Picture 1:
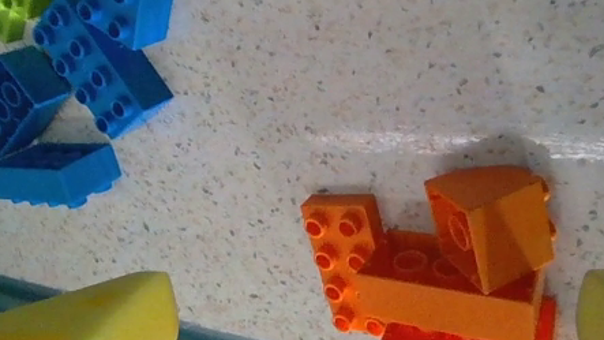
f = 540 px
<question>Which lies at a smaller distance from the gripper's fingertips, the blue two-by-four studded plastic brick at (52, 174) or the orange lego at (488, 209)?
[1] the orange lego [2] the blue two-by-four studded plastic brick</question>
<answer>1</answer>
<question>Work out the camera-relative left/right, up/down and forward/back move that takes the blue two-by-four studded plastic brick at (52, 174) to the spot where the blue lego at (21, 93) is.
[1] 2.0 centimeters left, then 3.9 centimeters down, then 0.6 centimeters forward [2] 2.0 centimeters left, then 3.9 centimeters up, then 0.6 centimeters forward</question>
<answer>2</answer>
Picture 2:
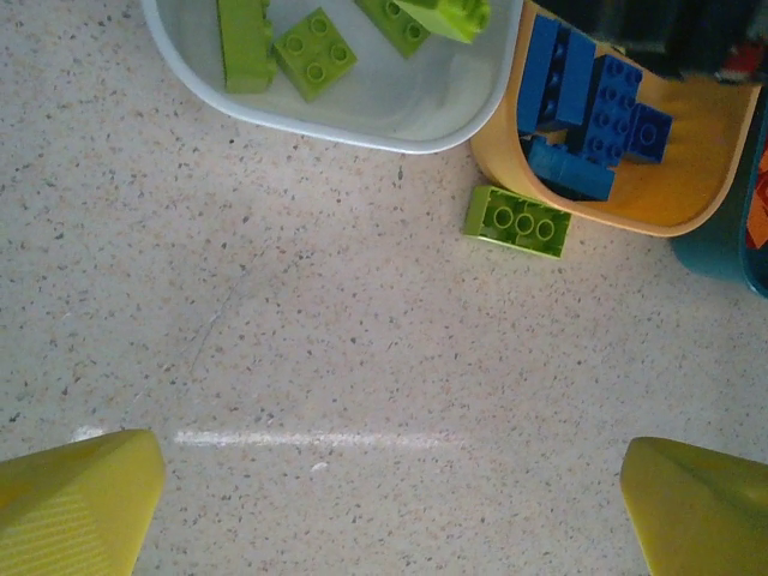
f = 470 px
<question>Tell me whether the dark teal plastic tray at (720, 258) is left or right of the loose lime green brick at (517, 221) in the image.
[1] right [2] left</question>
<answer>1</answer>
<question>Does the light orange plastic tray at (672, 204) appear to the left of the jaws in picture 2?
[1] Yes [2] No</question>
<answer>2</answer>
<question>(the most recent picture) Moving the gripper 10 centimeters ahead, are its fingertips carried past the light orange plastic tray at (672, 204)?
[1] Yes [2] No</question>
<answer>2</answer>
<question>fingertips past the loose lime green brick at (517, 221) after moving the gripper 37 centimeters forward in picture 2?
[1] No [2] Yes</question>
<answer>2</answer>
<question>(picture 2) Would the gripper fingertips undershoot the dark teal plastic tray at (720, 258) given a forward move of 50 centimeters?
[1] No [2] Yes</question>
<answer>1</answer>
